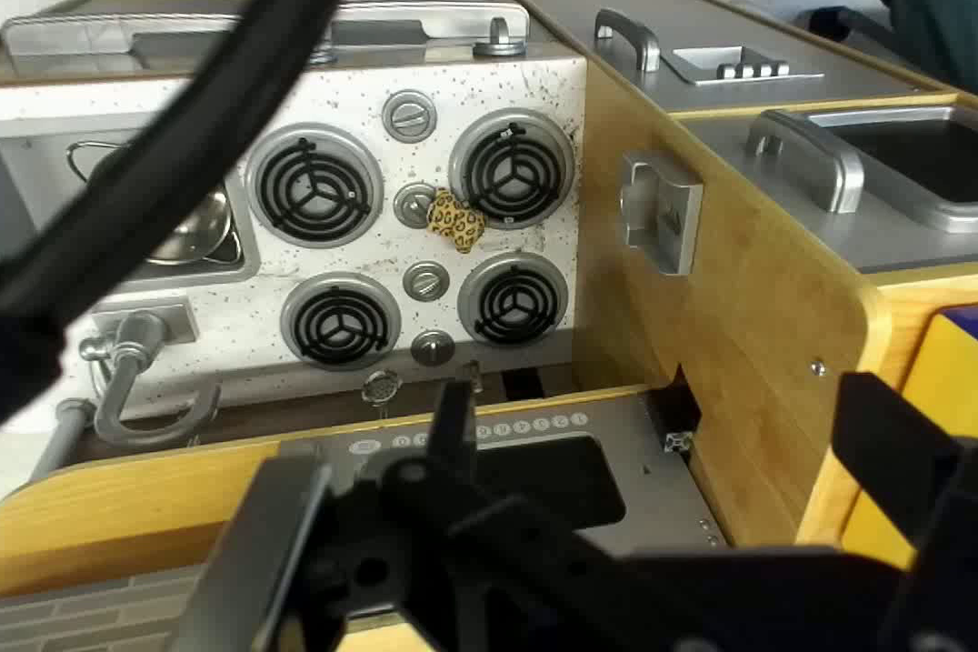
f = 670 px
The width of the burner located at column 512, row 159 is 128 mm.
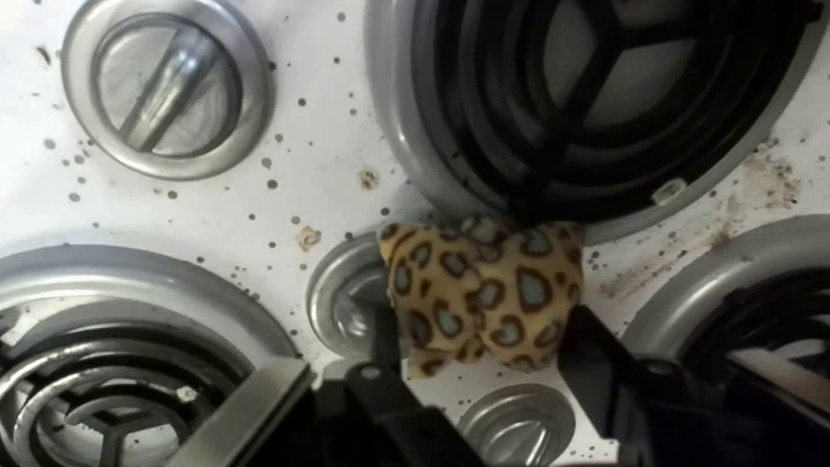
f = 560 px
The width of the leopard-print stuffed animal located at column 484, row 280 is 54 mm.
